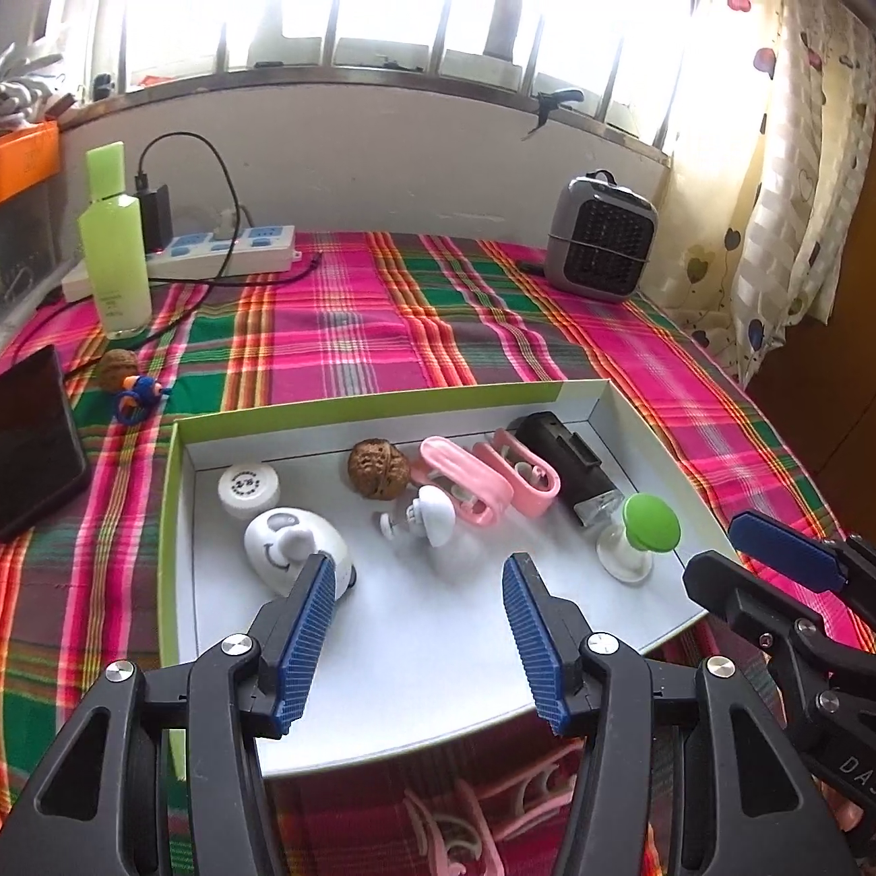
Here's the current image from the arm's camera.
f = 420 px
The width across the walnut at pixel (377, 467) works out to 0.029 metres.
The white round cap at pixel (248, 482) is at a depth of 0.165 metres.
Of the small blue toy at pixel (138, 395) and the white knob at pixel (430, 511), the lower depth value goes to the white knob.
